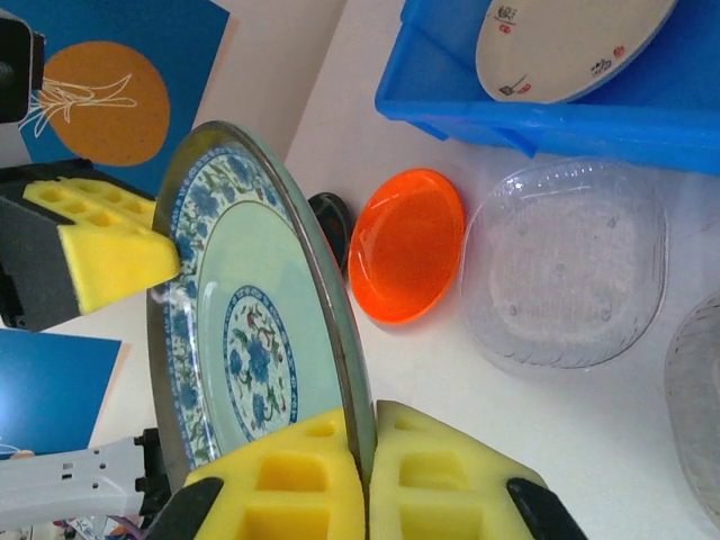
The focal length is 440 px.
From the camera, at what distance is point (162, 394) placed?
18.7 cm

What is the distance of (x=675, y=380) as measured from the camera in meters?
0.247

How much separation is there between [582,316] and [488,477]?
26.6 centimetres

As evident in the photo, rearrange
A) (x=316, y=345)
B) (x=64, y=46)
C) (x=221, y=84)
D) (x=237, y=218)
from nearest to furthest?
(x=316, y=345)
(x=237, y=218)
(x=64, y=46)
(x=221, y=84)

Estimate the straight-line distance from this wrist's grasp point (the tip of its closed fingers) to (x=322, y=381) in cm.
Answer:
2.6

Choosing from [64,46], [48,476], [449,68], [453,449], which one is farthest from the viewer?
[64,46]

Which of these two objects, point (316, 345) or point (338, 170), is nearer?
point (316, 345)

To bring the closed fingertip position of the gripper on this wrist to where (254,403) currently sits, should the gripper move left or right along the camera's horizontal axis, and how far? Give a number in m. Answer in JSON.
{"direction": "left", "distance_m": 0.036}

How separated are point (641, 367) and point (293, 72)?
0.645 m

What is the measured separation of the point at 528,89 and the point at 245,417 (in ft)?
1.037

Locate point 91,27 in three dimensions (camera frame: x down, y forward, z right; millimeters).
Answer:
(-307, 553, -336)

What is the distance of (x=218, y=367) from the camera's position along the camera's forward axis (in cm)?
16.8

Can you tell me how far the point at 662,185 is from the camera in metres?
0.273

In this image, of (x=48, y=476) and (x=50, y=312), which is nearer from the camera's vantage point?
(x=50, y=312)

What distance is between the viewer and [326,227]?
20.88 inches

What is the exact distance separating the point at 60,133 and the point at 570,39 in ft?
1.973

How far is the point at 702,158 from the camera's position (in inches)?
9.08

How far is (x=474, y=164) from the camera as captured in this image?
394mm

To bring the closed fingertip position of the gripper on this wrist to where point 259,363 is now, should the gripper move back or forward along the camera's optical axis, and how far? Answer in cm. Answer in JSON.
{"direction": "forward", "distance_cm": 5.2}

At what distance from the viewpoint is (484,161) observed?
38.6 centimetres

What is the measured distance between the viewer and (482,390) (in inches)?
13.41

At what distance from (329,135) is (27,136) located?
38.3 cm

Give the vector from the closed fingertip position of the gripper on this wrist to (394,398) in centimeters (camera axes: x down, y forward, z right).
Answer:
(8.6, 31.5, 3.2)

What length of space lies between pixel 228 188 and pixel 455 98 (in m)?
0.309

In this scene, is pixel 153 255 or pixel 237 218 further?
pixel 153 255

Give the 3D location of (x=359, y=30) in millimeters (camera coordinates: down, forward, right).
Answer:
(-324, 595, 2)

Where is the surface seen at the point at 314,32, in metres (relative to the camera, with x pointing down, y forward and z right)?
(-0.382, 0.704, -0.069)
